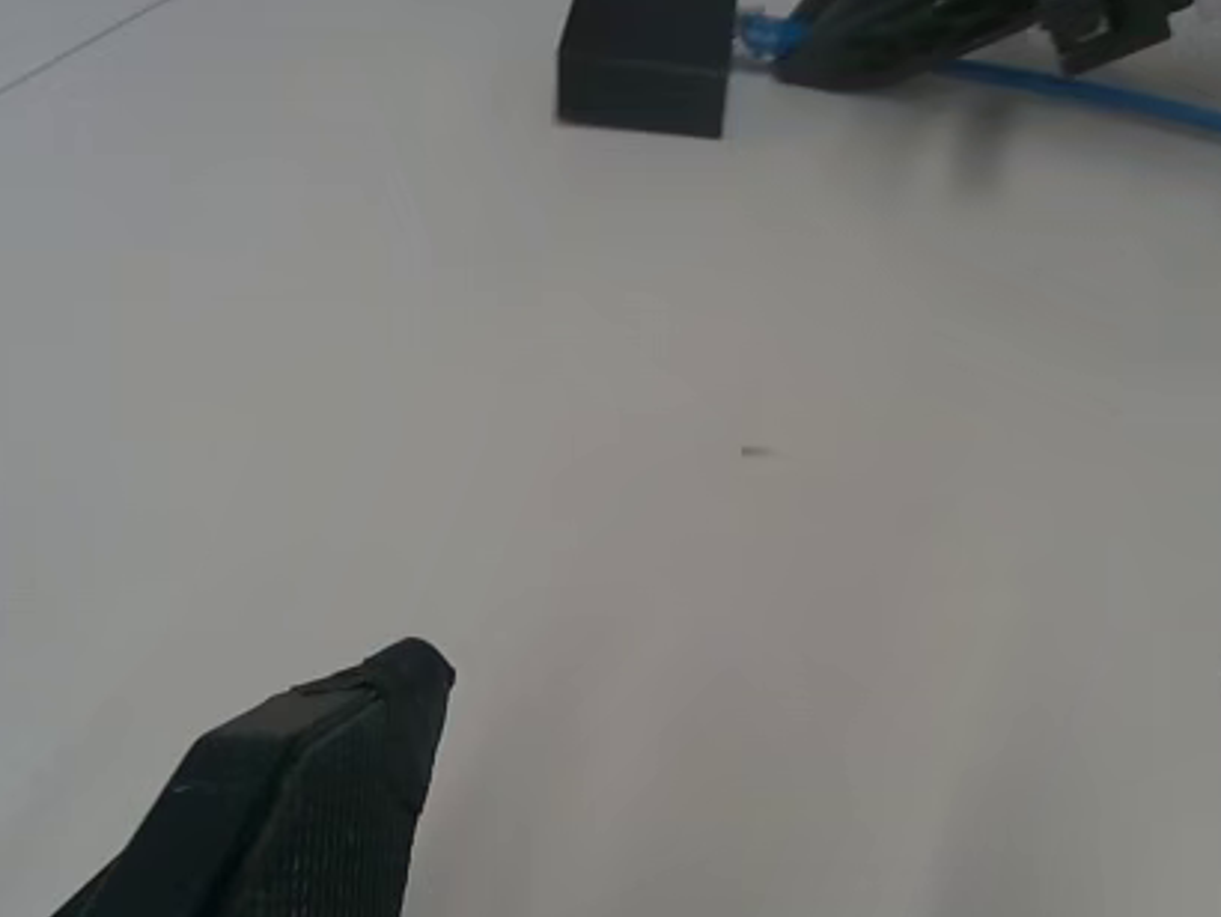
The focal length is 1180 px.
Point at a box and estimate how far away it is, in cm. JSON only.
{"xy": [653, 84], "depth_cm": 28.9}
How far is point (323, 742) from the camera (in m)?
0.078
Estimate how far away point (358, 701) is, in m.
0.088
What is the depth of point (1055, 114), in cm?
31.2
